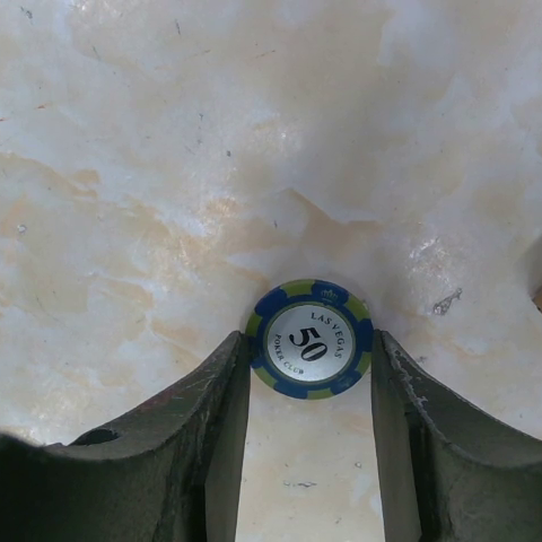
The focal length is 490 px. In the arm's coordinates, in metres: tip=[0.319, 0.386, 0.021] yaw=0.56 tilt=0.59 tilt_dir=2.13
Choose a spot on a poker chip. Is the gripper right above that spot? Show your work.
Poker chip: at (311, 324)
Where the gripper would land: (313, 341)
Gap right in the picture ≈ -0.001 m
Gap up in the picture ≈ 0.006 m
Picture right, in the arm's axes = (cos(yaw), sin(yaw)) = (cos(0.56), sin(0.56)) = (0.847, 0.531)
Picture up, in the arm's axes = (-sin(yaw), cos(yaw)) = (-0.531, 0.847)
Move = gap right · picture right + gap up · picture up = -0.001 · (0.847, 0.531) + 0.006 · (-0.531, 0.847) = (-0.004, 0.005) m
New position = tip + move = (0.319, 0.386) + (-0.004, 0.005) = (0.315, 0.391) m
Length of the move = √((-0.004)² + 0.005²) = 0.006 m
Lined up (within 0.02 m)? 0.006 < 0.02, so yes
